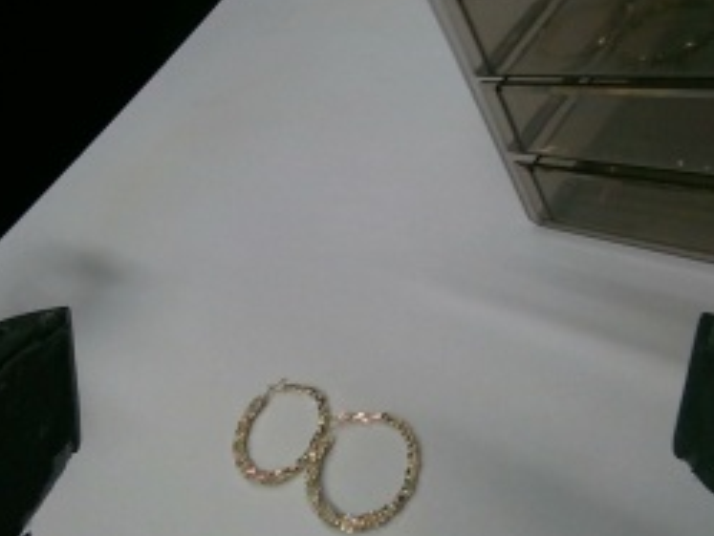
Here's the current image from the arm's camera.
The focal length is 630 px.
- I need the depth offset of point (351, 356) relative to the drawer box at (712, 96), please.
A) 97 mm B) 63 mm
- A
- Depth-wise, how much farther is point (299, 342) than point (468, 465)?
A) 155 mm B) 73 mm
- B
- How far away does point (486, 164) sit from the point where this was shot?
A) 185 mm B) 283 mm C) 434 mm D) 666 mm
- B
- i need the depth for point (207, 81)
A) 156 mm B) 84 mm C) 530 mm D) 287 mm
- C
